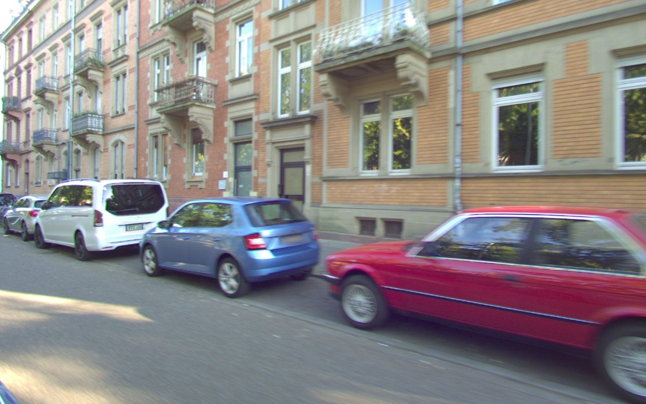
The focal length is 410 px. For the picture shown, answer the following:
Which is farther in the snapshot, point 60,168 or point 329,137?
point 60,168

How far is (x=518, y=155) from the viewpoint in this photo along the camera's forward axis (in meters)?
11.8

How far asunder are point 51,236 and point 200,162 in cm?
793

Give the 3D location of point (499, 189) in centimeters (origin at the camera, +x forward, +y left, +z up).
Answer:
(880, -378, 26)

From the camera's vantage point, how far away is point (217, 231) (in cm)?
615

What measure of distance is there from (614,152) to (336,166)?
640 centimetres

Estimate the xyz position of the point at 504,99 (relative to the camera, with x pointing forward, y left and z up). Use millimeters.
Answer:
(8964, -4008, 2192)

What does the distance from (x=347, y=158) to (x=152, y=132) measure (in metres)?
11.9

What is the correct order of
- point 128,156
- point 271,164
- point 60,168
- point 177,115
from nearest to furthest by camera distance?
1. point 271,164
2. point 177,115
3. point 128,156
4. point 60,168

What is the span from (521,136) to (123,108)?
1946cm

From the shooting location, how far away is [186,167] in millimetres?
17064

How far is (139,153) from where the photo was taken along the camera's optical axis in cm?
1987

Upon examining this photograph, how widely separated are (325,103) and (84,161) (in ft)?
64.4

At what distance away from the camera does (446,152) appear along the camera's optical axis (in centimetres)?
943

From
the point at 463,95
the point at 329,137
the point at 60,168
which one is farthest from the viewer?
the point at 60,168

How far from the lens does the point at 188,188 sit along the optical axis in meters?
16.8

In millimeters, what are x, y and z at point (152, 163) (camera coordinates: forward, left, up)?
(19368, 8232, 1798)

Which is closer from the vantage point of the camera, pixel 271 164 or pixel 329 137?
pixel 329 137

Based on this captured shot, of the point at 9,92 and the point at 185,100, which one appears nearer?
the point at 185,100

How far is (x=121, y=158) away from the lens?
21.7 m

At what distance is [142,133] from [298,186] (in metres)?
10.8

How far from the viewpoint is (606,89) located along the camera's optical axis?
297 inches

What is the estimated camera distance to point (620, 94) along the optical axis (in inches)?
300
